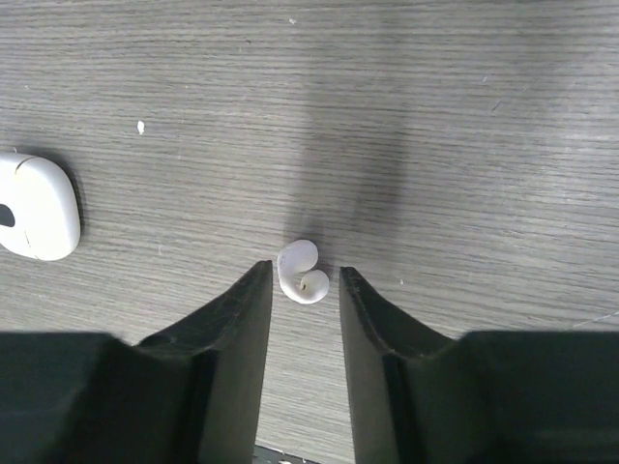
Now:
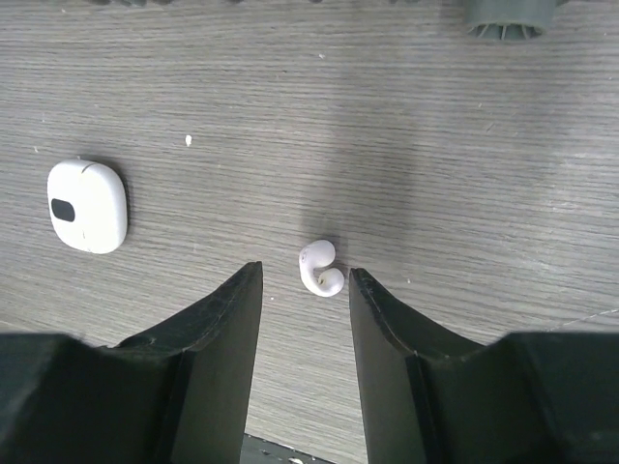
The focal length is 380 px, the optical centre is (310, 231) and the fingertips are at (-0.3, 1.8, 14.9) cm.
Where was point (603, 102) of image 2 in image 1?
out of view
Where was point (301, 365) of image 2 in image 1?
[286, 371]
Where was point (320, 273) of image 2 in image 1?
[302, 275]
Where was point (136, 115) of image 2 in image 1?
[76, 98]
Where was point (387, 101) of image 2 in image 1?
[373, 75]
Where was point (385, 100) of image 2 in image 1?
[371, 74]
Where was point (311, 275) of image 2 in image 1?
[292, 277]
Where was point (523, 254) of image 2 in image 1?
[531, 251]
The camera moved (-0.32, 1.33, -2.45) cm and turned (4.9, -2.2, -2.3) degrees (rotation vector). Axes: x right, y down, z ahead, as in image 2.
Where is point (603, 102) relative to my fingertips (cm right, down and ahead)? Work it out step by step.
In image 1: out of view, so can't triangulate
Depth by eye ≈ 13.9 cm
Right of the camera = (x − centre x) × depth ÷ focal length = (603 − 310) × 13.9 ÷ 380 = 10.7 cm
Down from the camera = (y − centre y) × depth ÷ focal length = (102 − 231) × 13.9 ÷ 380 = -4.7 cm
From the fingertips = (right, down, depth) − fingertips = (10.7, -4.7, 13.9) − (-0.3, 1.8, 14.9) = (11.0, -6.5, -1.0) cm
Would the fingertips close on that exact spot? no
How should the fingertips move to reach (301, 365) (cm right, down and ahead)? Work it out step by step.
In image 1: (286, 371)
Lens distortion: small
Without the rotation = (286, 371) rotated by (-4.9, 2.2, 2.3) degrees = (294, 408)
Parallax in y = 408 − 365 = 43 px
Pixels from centre = 408 − 231 = 177 px
Depth = (focal length × move down − pixels from centre × move ahead) ÷ parallax = (380 × 1.33 − 177 × (-2.45)) ÷ 43 = (505.4 − (-433.65)) ÷ 43 = 939.05 ÷ 43 = 21.8 cm
Right of the camera = (x − centre x) × depth ÷ focal length = (301 − 310) × 21.8 ÷ 380 = -0.5 cm
Down from the camera = (y − centre y) × depth ÷ focal length = (365 − 231) × 21.8 ÷ 380 = 7.7 cm
From the fingertips = (right, down, depth) − fingertips = (-0.5, 7.7, 21.8) − (-0.3, 1.8, 14.9) = (-0.2, 5.9, 6.9) cm
Would the fingertips close on that exact spot? no
